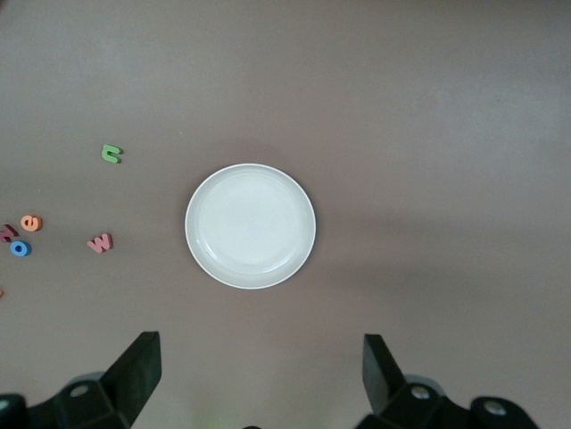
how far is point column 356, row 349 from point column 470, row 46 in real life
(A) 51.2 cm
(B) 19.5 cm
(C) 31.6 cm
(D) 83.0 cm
A
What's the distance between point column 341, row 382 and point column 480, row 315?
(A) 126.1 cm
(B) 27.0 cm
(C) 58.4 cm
B
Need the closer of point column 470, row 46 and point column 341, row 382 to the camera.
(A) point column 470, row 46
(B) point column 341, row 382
A
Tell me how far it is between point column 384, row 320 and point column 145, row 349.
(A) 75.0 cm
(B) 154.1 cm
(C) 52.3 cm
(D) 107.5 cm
C
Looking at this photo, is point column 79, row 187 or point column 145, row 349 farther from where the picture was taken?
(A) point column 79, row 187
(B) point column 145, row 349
A
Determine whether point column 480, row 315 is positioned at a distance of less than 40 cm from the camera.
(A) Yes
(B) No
B
